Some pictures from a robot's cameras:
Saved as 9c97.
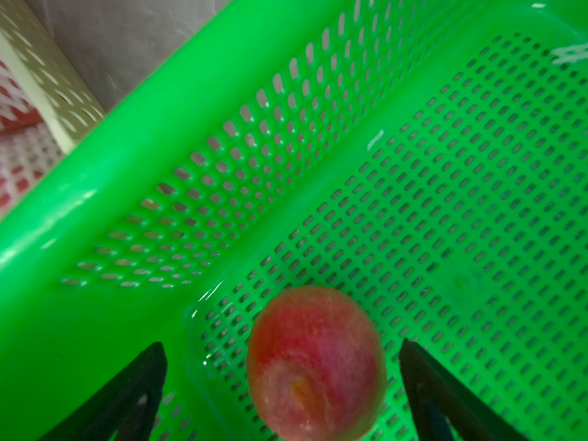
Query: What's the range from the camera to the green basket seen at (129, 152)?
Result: 7.3cm.
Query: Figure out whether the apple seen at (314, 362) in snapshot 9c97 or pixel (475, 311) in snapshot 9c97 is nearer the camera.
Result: It looks like the apple seen at (314, 362) in snapshot 9c97 is nearer.
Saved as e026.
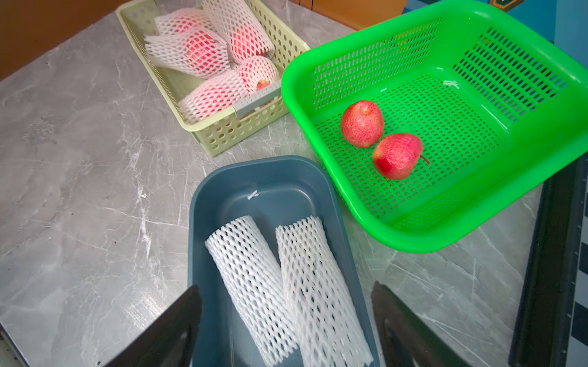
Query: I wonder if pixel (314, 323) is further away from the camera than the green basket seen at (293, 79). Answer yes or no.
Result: no
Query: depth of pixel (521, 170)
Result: Depth: 22.7cm.
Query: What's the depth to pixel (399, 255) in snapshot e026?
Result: It's roughly 27.6cm from the lens.
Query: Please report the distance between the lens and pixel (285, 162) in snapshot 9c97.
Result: That's 12.6cm.
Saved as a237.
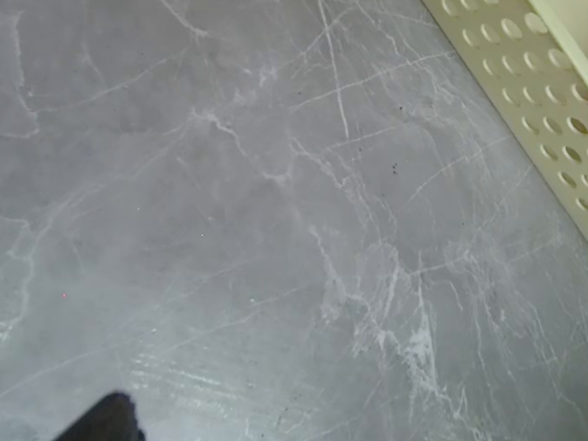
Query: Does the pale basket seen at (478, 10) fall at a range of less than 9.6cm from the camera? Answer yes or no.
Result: no
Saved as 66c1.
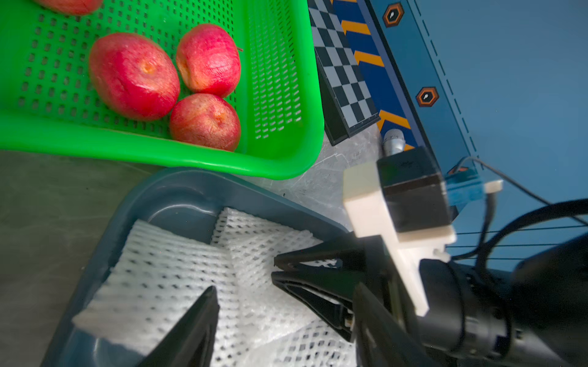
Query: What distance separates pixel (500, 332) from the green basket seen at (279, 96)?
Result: That's roughly 25.5cm.
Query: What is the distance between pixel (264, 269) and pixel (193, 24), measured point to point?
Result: I get 27.6cm.
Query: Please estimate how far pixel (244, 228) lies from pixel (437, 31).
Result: Approximately 55.7cm.
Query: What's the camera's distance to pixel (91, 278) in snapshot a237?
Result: The depth is 22.2cm.
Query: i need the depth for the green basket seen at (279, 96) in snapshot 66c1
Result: Roughly 23.8cm.
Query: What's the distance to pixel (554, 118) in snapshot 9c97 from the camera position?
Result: Depth: 15.4cm.
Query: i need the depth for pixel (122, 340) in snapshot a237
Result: I'd estimate 22.7cm.
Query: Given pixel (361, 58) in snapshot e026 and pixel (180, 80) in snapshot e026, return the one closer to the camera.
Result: Pretty sure it's pixel (361, 58) in snapshot e026.
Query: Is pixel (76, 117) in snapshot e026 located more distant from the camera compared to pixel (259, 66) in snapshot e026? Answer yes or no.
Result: yes
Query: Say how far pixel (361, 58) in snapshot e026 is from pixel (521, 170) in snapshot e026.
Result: Roughly 24.0cm in a straight line.
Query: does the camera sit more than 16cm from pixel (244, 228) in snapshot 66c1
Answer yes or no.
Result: yes
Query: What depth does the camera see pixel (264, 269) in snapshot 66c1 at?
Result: It's 18.9cm away.
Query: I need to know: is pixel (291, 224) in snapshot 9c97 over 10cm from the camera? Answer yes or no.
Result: yes
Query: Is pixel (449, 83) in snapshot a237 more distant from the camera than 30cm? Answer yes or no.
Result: no
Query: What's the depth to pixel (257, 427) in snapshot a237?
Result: It's about 24.2cm away.
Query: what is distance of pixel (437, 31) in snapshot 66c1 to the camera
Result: I'd estimate 44.1cm.
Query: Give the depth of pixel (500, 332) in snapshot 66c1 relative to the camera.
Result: Depth: 13.0cm.
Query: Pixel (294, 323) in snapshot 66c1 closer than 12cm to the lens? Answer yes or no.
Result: no
